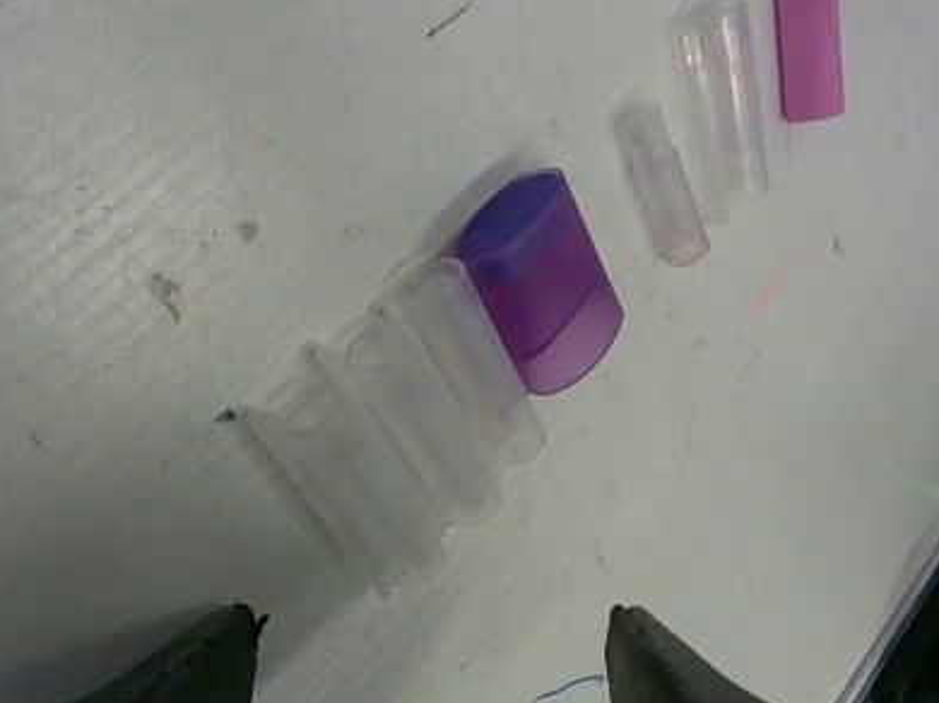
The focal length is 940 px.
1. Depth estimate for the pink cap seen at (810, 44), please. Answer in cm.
20.6 centimeters
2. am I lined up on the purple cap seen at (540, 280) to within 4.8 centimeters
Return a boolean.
true
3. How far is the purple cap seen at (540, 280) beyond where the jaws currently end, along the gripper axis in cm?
4.7 centimeters
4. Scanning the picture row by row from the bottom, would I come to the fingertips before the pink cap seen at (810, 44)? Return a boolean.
true
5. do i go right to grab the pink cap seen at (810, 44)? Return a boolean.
true
